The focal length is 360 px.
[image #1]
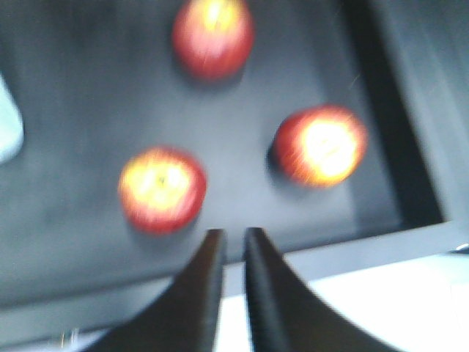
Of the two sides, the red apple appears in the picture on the left.
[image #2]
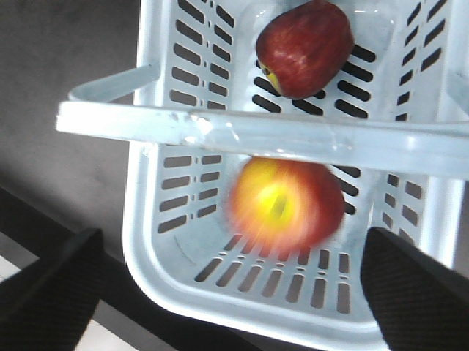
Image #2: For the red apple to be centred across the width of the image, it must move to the left.
